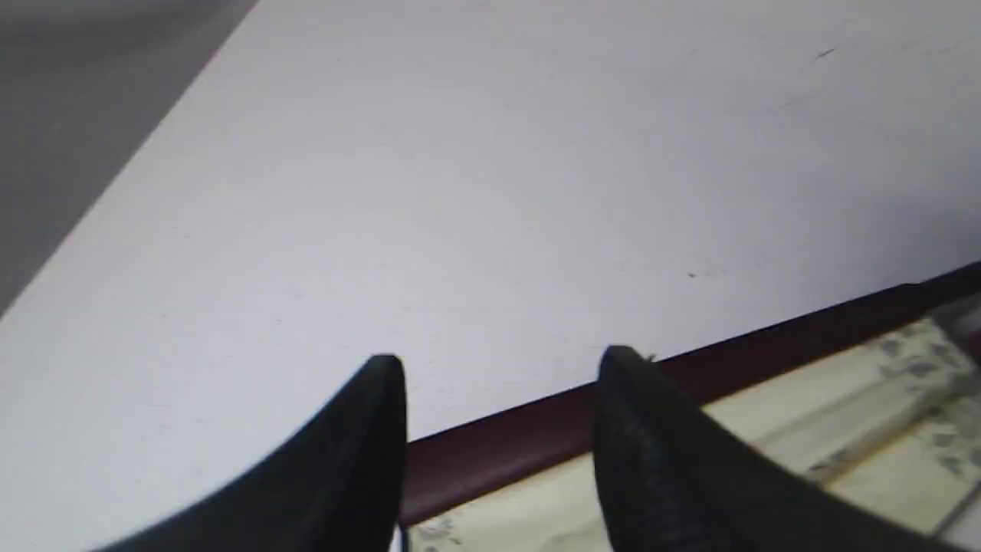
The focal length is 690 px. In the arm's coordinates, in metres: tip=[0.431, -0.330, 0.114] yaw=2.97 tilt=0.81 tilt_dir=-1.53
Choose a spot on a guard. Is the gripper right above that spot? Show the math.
Guard: at (536, 438)
Going straight down, the gripper lands at: (570, 486)
Gap right in the picture ~ -0.011 m
Gap up in the picture ~ 0.017 m
Picture right, in the arm's axes = (cos(yaw), sin(yaw)) = (cos(2.97), sin(2.97)) = (-0.985, 0.171)
Picture up, in the arm's axes = (-sin(yaw), cos(yaw)) = (-0.171, -0.985)
Move = gap right * picture right + gap up * picture up = -0.011 * (-0.985, 0.171) + 0.017 * (-0.171, -0.985) = (0.008, -0.019) m
New position = tip + move = (0.431, -0.330) + (0.008, -0.019) = (0.439, -0.349) m
Distance to move = sqrt(0.008**2 + (-0.019)**2) = 0.021 m
Lined up (within 0.02 m)? 0.021 >= 0.02, so no
